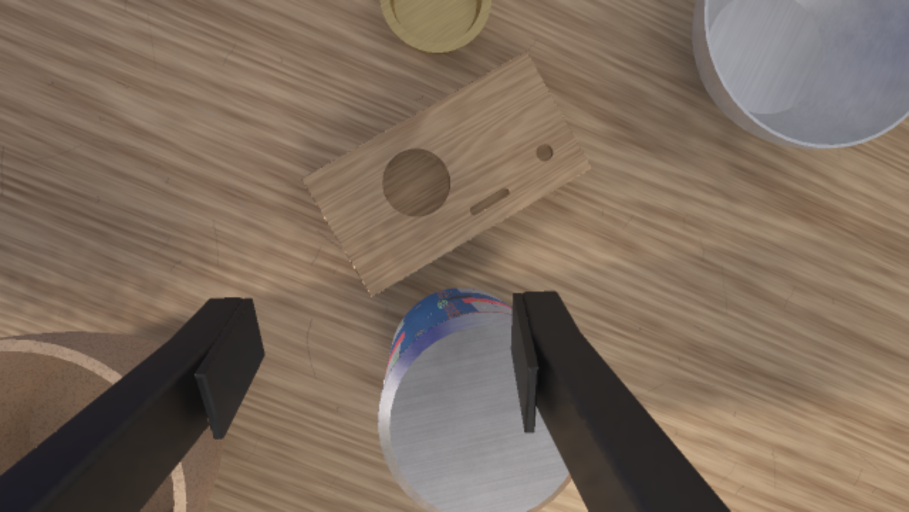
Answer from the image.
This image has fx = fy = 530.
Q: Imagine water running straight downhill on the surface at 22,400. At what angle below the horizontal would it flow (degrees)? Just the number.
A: 75
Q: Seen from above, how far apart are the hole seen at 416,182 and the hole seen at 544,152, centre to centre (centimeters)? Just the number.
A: 6.5
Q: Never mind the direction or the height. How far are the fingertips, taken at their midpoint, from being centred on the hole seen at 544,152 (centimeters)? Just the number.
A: 9.7
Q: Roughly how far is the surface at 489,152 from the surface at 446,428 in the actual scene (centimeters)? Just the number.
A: 13.9
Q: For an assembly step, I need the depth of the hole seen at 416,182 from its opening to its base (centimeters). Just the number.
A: 1.4
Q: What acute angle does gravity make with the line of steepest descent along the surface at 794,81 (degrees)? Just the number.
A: 90
